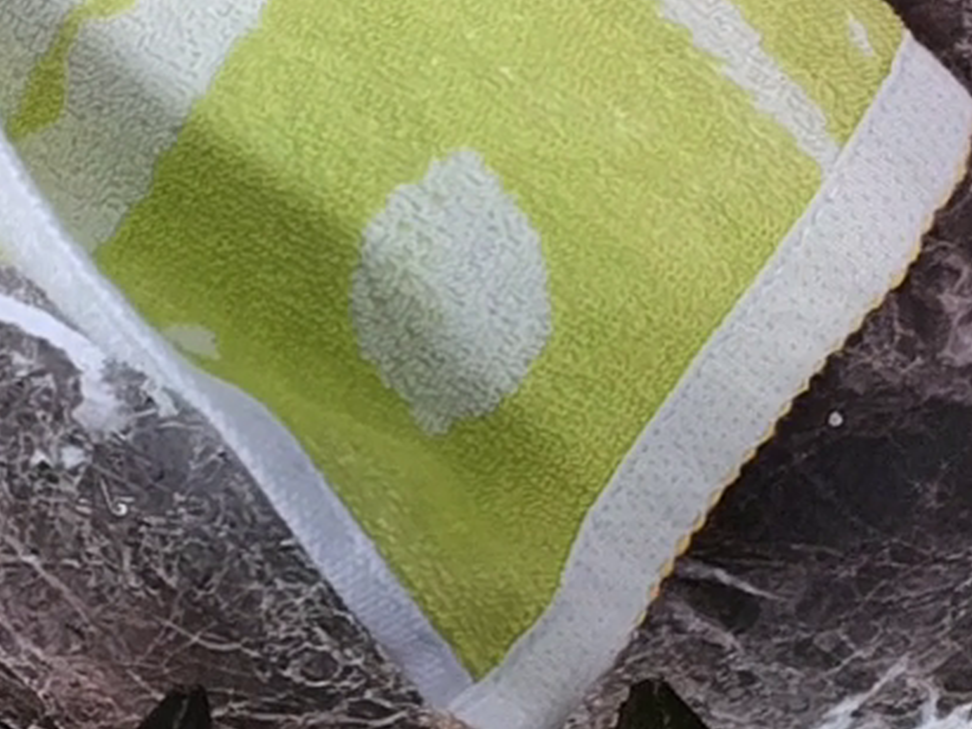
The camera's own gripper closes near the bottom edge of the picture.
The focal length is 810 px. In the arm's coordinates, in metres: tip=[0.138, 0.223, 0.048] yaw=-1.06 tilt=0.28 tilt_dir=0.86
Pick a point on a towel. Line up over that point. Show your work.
Towel: at (419, 117)
Where the gripper would land: (428, 663)
Offset right in the picture ≈ -0.003 m
Offset up in the picture ≈ 0.075 m
Picture right, in the arm's axes = (cos(yaw), sin(yaw)) = (cos(-1.06), sin(-1.06)) = (0.489, -0.872)
Picture up, in the arm's axes = (-sin(yaw), cos(yaw)) = (0.872, 0.489)
Move = offset right * picture right + offset up * picture up = -0.003 * (0.489, -0.872) + 0.075 * (0.872, 0.489) = (0.064, 0.039) m
Target = tip + move = (0.138, 0.223) + (0.064, 0.039) = (0.202, 0.262) m
Length of the move = sqrt(0.064^2 + 0.039^2) = 0.075 m
Lined up before the move (within 0.02 m)? 0.075 >= 0.02, so no
